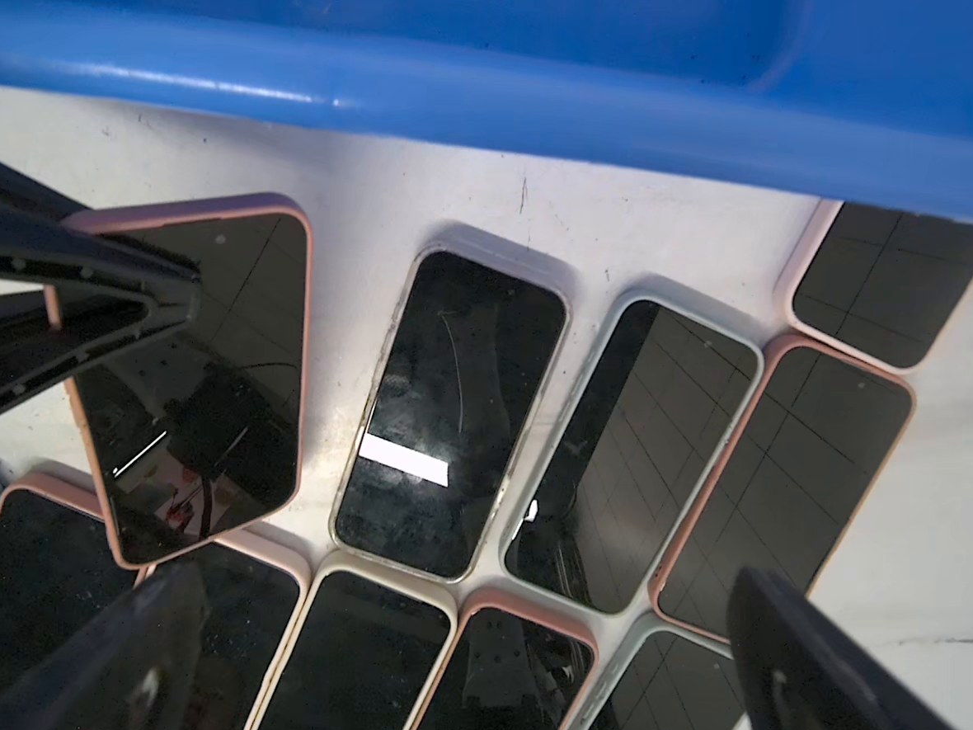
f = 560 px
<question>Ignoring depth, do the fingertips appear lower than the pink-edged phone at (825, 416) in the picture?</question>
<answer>Yes.</answer>
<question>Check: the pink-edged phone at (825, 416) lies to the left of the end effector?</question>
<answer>No.</answer>
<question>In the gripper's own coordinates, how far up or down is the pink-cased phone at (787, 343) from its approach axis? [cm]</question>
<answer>It's 4.8 cm down in the gripper's frame.</answer>
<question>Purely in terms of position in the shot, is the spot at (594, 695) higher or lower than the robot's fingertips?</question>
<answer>In the shot, the spot at (594, 695) appears lower than the robot's fingertips.</answer>
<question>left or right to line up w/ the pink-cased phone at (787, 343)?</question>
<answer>Right, no doubt.</answer>
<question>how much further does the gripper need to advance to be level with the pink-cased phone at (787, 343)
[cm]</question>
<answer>15.5 cm more.</answer>
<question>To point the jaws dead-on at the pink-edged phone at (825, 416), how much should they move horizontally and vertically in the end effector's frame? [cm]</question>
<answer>It's 16.6 cm right and 8.0 cm down in the gripper's frame.</answer>
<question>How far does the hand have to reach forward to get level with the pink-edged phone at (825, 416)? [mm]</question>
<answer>The pink-edged phone at (825, 416): 147 mm.</answer>
